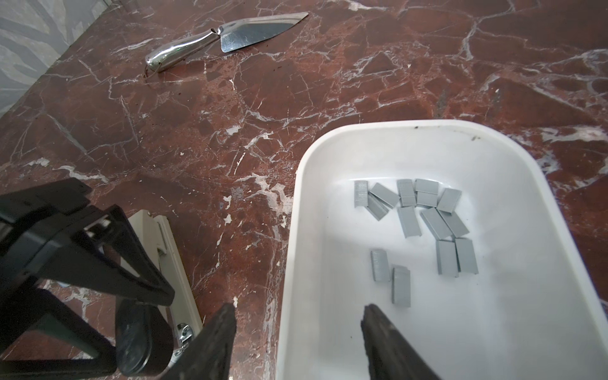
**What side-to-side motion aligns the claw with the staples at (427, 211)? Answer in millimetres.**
123 mm right

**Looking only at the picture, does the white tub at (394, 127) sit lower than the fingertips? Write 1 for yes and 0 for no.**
0

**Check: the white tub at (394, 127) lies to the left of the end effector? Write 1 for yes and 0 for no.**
0

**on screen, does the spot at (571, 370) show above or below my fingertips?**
below

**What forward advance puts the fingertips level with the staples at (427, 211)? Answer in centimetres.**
10.5 cm

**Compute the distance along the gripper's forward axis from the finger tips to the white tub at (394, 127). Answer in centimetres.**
11.6 cm

